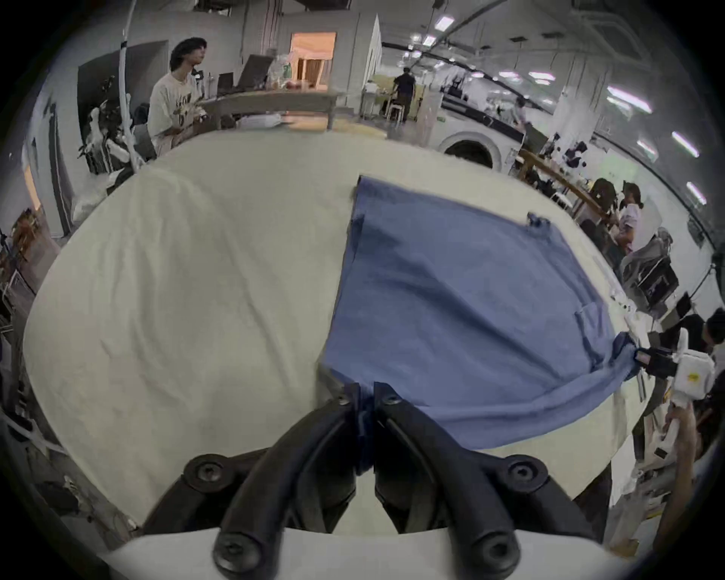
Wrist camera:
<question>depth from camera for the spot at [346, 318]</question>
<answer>About 21.2 centimeters.</answer>
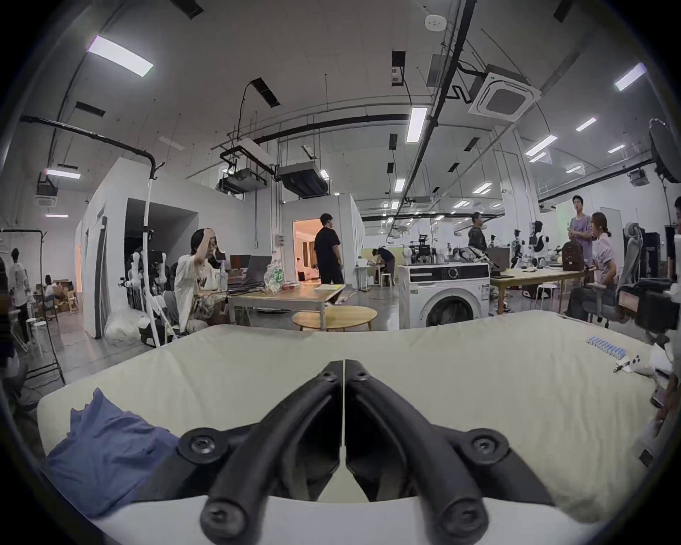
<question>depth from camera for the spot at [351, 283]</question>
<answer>About 622.3 centimeters.</answer>
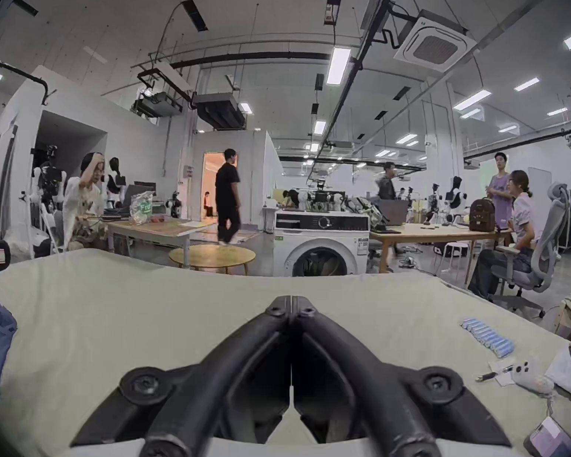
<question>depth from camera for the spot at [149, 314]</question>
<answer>About 49.7 centimeters.</answer>
